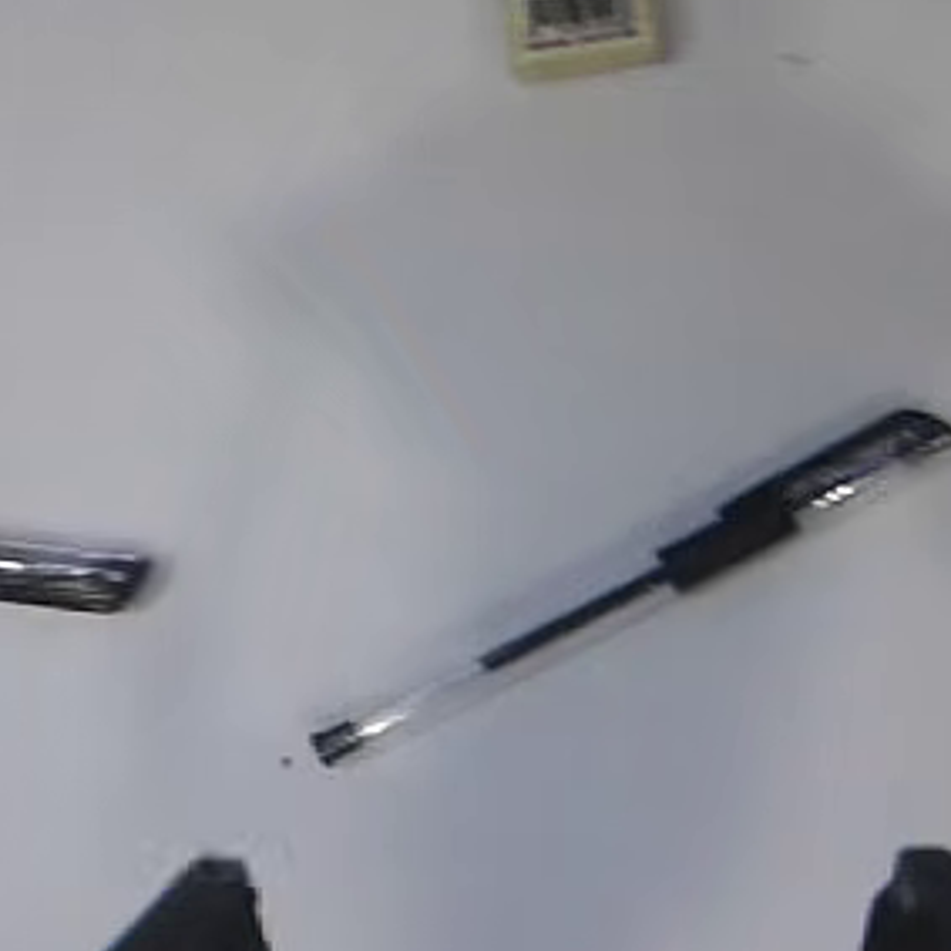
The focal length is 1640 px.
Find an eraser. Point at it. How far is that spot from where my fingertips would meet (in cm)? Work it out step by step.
Where the fingertips would meet: pixel (555, 901), depth: about 12.1 cm
Eraser: pixel (589, 5), depth: about 35.5 cm
Forward = object depth - fingertip depth = 35.5 - 12.1 = 23.4 cm
Right of the fingertips: about 0.5 cm
Down from the fingertips: about -14.4 cm
Straight-line distance = sqrt(forward^2 + right^2 + down^2) = sqrt(23.4^2 + 0.5^2 + (-14.4)^2) = 27.5 cm
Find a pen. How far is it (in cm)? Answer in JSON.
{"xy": [636, 589], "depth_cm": 34.8}
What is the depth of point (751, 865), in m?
0.34
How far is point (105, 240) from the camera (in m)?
0.36
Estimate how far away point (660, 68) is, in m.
0.36
